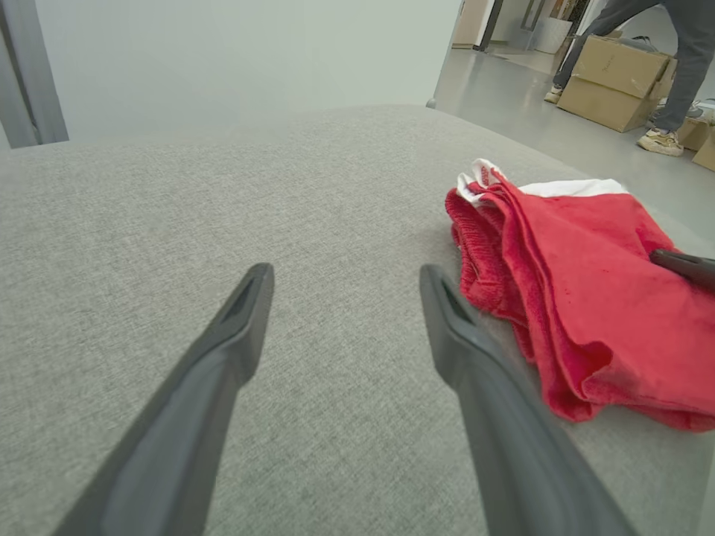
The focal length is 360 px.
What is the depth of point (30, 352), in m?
0.142
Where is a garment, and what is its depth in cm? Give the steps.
Location: (588, 297)
Endpoints: (474, 173), (708, 430)
Size in pixels = √((708 - 474)² + (430 - 173)²) = 348 px
True size ≈ 18.9 cm
Depth = focal length × true size / size in pixels = 360 × 18.9 / 348 = 19.6 cm
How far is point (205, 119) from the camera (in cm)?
66.7
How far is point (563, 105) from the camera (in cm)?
238.4
